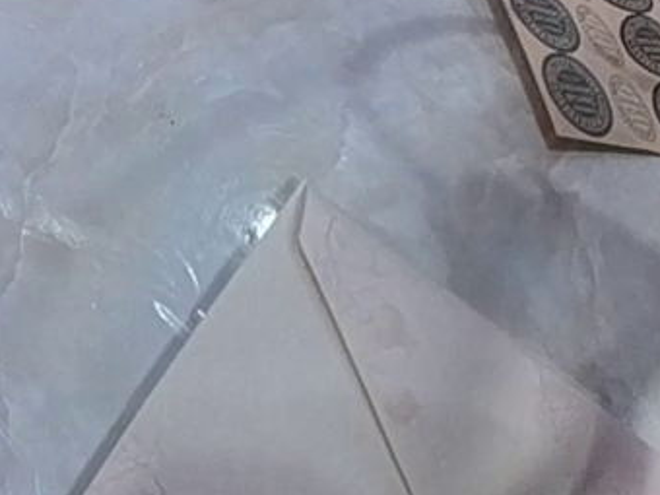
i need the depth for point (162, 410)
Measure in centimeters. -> 11.1 cm
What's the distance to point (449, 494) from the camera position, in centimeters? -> 12.4 cm
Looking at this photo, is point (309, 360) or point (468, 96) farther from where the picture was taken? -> point (468, 96)
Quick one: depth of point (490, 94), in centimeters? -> 17.6 cm
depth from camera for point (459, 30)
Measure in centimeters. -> 18.2 cm
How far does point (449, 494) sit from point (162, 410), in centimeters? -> 5.6 cm
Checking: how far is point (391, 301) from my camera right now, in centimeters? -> 13.6 cm
